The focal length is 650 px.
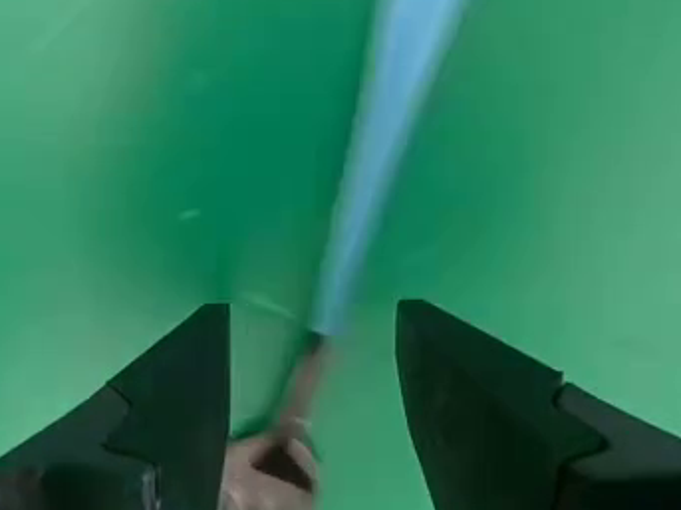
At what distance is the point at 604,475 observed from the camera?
6.0 cm

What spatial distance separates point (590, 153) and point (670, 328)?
4.4cm

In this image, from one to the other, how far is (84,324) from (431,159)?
0.232 feet

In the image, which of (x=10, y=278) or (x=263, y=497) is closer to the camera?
(x=10, y=278)

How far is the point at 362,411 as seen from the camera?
0.134m

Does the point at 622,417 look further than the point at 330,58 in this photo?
No

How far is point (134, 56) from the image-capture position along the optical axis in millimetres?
101

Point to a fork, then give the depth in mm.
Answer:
(396,96), 112 mm

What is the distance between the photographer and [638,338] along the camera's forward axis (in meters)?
0.142

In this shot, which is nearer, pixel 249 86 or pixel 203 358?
pixel 203 358

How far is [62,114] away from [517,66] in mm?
79

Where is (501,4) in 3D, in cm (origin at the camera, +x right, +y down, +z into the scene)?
(2.7, -4.3, 11.2)

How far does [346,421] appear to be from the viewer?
5.30 inches

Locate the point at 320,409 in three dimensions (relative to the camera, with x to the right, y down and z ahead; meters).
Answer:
(-0.004, 0.031, 0.132)

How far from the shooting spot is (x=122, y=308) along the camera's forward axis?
0.380 ft

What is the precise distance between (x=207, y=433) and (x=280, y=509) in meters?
0.051

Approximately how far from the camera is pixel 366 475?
0.140 m

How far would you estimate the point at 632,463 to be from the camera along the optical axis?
0.062m
